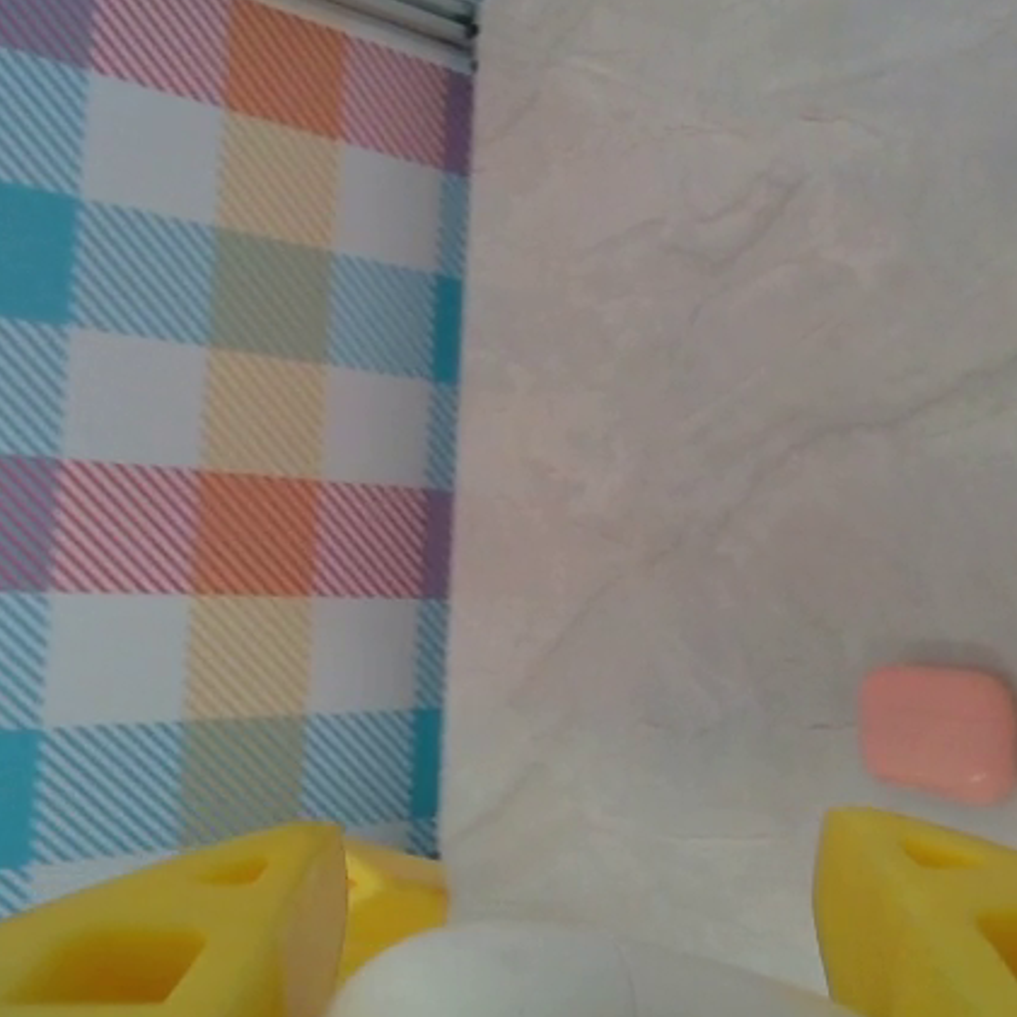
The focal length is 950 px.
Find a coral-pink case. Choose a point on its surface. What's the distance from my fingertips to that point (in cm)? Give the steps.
Where the fingertips would meet: at (581, 863), depth: about 9.3 cm
Coral-pink case: at (938, 733), depth: about 32.1 cm
Forward = object depth - fingertip depth = 32.1 - 9.3 = 22.8 cm
Right of the fingertips: about 12.5 cm
Down from the fingertips: about 4.2 cm
Distance = sqrt(forward^2 + right^2 + down^2) = sqrt(22.8^2 + 12.5^2 + 4.2^2) = 26.3 cm
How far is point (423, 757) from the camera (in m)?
0.751
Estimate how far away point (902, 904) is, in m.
0.071
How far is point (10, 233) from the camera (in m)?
0.603
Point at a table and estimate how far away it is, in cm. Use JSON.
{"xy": [892, 286], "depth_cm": 37.4}
